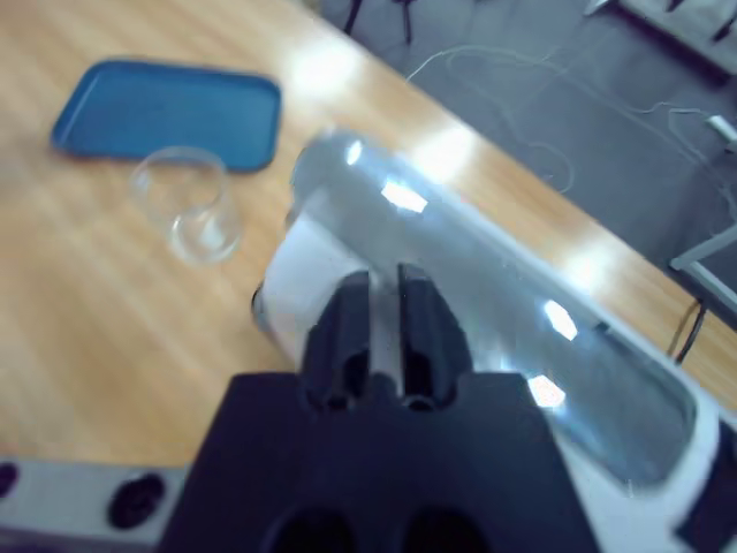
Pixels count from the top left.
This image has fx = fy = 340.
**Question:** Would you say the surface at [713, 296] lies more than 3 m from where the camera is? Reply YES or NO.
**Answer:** NO

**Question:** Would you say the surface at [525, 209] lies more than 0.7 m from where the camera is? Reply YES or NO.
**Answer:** NO

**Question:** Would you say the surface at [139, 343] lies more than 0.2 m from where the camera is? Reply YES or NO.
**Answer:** YES

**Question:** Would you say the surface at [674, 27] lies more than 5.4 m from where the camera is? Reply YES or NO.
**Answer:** NO

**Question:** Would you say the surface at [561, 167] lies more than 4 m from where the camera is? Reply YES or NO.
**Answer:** NO

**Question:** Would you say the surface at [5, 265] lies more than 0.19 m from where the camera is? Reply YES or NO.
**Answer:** YES

